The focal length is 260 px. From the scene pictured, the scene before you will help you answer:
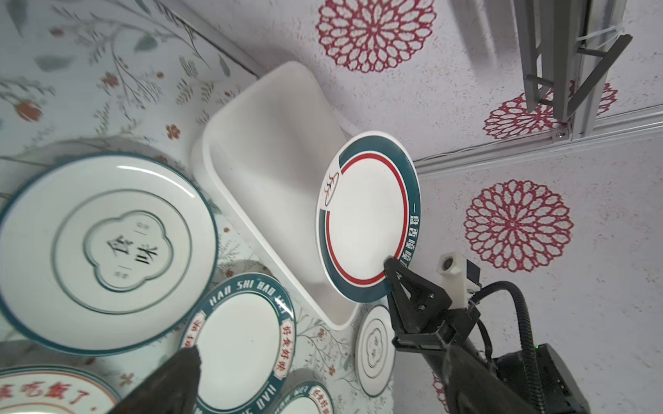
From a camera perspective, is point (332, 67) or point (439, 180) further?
point (439, 180)

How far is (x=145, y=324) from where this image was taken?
0.860 feet

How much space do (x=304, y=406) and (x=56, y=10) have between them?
1.813ft

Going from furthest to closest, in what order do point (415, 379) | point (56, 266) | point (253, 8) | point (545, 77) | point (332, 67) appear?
point (415, 379)
point (332, 67)
point (253, 8)
point (545, 77)
point (56, 266)

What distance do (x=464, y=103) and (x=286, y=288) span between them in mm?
486

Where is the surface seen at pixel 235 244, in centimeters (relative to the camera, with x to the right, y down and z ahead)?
(-13.5, 4.9, 36.4)

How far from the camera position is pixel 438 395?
66.1 cm

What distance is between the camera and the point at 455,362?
0.090 metres

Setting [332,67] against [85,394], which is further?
[332,67]

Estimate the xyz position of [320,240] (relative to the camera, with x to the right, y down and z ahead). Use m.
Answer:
(-0.011, 0.027, 0.226)

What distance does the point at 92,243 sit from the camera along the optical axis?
0.775 feet

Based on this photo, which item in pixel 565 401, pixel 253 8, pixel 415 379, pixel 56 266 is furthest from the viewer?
pixel 415 379

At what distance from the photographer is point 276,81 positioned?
368mm

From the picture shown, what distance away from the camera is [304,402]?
0.421 m

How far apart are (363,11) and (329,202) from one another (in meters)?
0.285

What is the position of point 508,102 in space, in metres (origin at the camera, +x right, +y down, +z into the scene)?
(0.351, -0.195, 0.534)

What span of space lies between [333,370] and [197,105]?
0.474 meters

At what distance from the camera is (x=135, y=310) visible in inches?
10.12

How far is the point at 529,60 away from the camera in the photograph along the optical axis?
0.999 ft

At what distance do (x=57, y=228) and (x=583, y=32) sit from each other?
2.029 ft

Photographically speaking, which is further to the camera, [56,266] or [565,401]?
[565,401]

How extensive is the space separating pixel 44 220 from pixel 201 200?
13.2 cm

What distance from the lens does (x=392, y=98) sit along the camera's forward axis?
21.18 inches
